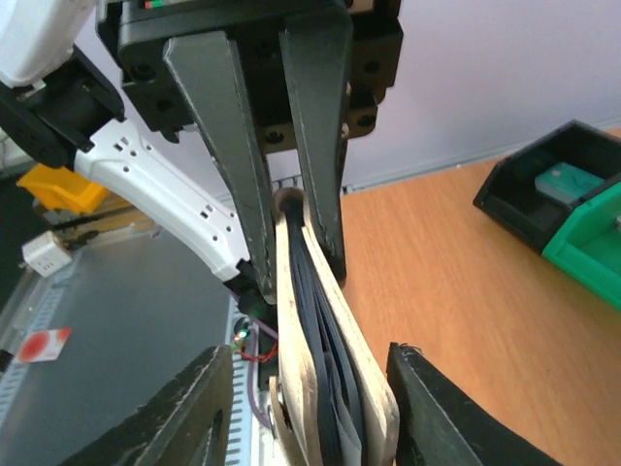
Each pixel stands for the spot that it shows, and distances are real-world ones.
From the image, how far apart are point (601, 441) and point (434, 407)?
0.418 meters

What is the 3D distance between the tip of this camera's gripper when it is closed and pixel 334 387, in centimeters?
1.8

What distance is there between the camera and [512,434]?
54 millimetres

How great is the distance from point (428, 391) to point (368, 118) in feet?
0.404

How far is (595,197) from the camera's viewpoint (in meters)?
0.443

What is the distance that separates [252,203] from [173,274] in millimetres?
595

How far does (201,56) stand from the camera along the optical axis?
108 mm

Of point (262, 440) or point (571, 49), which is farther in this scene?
point (571, 49)

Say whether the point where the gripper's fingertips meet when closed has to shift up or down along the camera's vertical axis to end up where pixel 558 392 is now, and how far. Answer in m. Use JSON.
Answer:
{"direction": "down", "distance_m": 0.133}

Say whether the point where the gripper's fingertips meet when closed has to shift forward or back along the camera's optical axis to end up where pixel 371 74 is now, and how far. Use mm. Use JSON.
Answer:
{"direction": "forward", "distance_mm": 54}

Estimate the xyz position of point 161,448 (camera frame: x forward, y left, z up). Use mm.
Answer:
(54, 21, -31)

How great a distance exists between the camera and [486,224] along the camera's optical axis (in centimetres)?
55.5

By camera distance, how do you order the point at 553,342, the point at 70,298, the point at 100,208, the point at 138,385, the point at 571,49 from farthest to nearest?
the point at 100,208 > the point at 70,298 > the point at 571,49 > the point at 138,385 > the point at 553,342

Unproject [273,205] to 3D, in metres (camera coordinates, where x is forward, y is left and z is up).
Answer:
(0.112, 0.010, 0.007)

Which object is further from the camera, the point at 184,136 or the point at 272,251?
the point at 184,136

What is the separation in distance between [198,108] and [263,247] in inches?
1.70

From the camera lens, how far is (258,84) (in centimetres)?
14.2

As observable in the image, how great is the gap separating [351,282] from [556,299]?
0.254 m

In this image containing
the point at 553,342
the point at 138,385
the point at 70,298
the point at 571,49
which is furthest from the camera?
the point at 70,298

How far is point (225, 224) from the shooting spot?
16.25 inches

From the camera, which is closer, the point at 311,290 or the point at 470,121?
the point at 311,290

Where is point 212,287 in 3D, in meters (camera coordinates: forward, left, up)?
(0.609, 0.151, -0.092)

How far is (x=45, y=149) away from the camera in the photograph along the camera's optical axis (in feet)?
1.145

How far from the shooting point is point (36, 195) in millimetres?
781

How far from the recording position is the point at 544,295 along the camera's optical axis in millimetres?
460

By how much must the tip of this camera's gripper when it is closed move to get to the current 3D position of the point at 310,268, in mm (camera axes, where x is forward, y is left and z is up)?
(3, 0, 24)

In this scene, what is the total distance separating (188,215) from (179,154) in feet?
1.119
